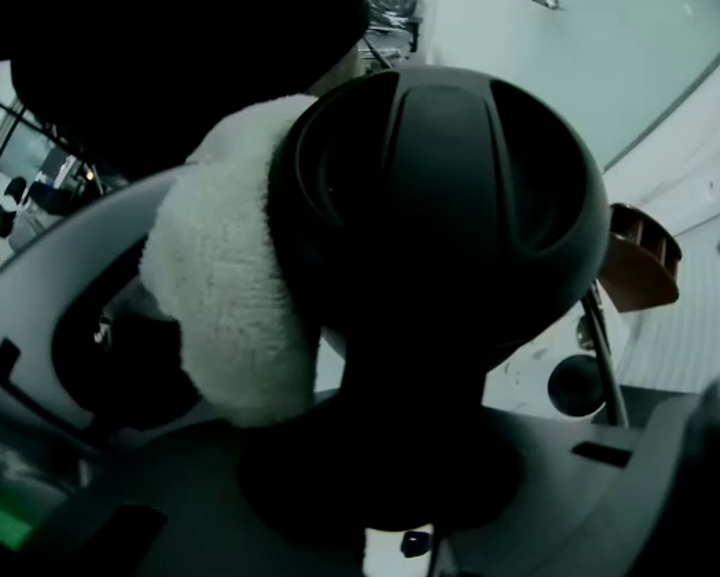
Compared with the spot at 524,375, is the spot at 557,368 farther from the camera?
Answer: Nope
How long would a straight line from the spot at 557,368 to the spot at 515,403 be? Report lengths in centimetres.
Answer: 9.2 cm
quick q: the spot at 524,382 under 8 cm from the cam?
Answer: Nope
I'm checking: the spot at 515,403 further than 50 cm from the camera?
Answer: Nope
What is the true 3D distance from the spot at 524,375 to the spot at 524,382? Report lengths in centimetres.
Answer: 0.8 cm
